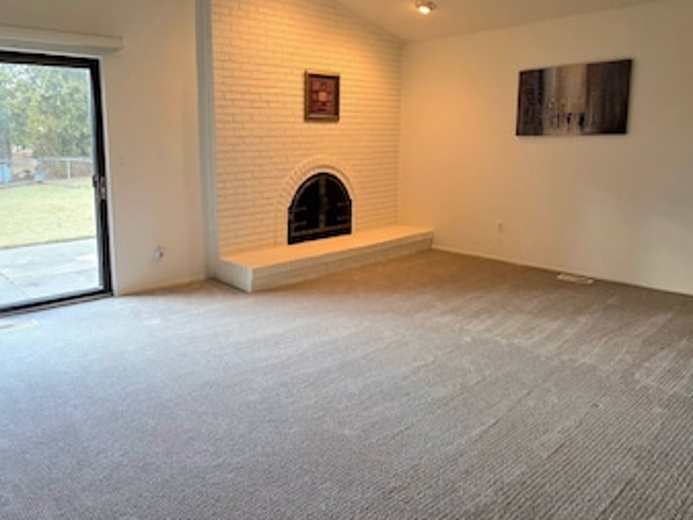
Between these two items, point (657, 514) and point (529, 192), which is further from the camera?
point (529, 192)

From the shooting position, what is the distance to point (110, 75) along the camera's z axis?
3.89 meters

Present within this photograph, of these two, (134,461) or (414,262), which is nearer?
(134,461)

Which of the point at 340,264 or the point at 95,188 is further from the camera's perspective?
the point at 340,264

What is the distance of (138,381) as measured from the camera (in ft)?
9.32

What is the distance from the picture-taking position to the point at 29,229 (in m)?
3.85

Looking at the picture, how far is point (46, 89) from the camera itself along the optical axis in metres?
3.68

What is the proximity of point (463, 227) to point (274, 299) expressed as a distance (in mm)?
2594

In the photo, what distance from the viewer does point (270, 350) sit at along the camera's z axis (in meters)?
3.29

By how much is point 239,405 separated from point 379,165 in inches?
160

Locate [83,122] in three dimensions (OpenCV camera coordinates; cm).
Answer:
(-208, -109, 391)

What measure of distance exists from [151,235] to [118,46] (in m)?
1.56

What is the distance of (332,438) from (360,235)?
3655 millimetres

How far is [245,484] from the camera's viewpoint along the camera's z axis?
2.07m

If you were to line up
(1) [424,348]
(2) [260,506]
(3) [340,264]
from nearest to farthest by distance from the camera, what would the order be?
(2) [260,506], (1) [424,348], (3) [340,264]

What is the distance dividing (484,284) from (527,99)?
1.86m

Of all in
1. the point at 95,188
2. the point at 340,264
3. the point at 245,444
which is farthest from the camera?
the point at 340,264

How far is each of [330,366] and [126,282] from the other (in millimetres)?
2160

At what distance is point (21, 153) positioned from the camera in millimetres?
3619

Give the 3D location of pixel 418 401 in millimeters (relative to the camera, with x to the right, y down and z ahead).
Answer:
(334, 680, 2735)

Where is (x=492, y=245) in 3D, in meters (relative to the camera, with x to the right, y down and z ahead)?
(1.50, -0.18, 5.78)

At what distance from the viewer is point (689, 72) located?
14.1 ft

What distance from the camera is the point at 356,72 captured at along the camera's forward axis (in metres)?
5.62
